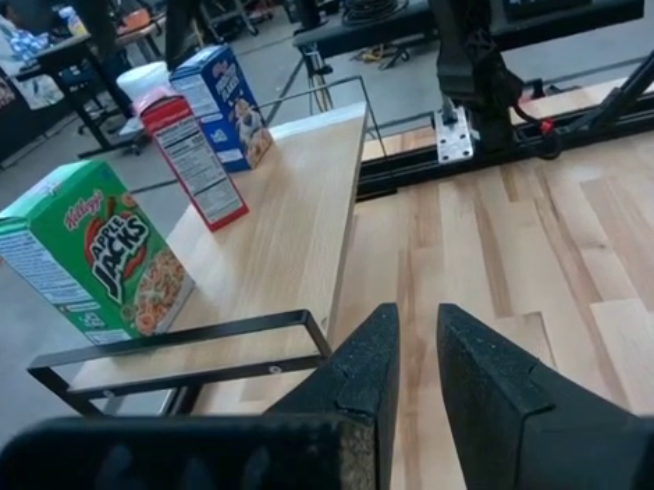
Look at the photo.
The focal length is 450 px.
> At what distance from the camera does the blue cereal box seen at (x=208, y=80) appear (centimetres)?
approximately 46.0 cm
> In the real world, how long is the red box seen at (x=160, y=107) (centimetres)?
approximately 13.3 cm
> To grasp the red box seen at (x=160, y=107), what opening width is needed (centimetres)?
approximately 3.8 cm
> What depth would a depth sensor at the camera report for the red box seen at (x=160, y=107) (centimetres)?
approximately 36.8 cm
